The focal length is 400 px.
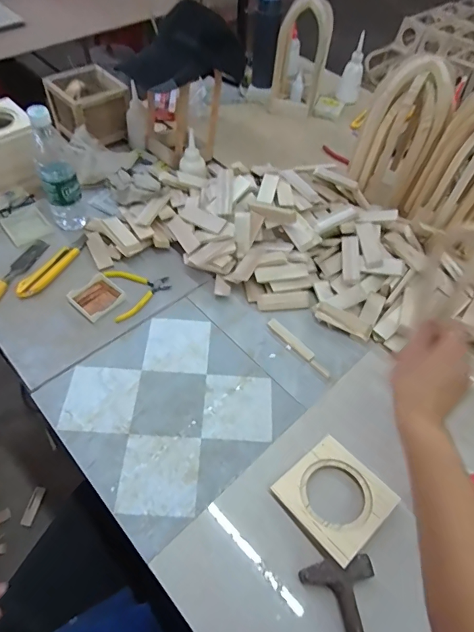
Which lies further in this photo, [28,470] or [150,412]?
[28,470]

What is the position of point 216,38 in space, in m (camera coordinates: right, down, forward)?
(-0.041, -0.547, 0.784)

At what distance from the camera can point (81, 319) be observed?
681 mm

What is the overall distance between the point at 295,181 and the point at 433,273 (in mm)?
321

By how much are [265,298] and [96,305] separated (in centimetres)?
30.2

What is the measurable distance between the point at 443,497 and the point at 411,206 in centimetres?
62.5

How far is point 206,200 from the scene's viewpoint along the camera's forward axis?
0.786 m

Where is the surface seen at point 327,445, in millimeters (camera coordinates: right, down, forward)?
(132, 190, 581)

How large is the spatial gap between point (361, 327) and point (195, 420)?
13.02 inches

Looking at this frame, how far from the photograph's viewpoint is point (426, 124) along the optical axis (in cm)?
72.9

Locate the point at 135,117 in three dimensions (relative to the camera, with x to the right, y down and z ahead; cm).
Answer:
(-23.8, -46.5, 93.4)

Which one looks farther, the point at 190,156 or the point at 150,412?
the point at 190,156

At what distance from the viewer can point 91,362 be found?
2.108ft

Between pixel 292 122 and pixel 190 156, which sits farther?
pixel 292 122

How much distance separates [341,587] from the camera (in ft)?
1.525

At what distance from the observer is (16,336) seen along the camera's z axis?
65.8cm

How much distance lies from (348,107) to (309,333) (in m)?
0.776

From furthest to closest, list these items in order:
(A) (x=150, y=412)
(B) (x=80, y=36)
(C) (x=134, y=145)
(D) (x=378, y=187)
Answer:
1. (B) (x=80, y=36)
2. (C) (x=134, y=145)
3. (D) (x=378, y=187)
4. (A) (x=150, y=412)

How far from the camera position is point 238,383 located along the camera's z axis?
2.102ft

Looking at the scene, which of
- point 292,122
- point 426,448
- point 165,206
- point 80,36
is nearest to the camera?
point 426,448

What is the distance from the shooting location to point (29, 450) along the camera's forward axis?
120.3cm

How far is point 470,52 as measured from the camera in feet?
5.705

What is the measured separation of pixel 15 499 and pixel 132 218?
35.55 inches
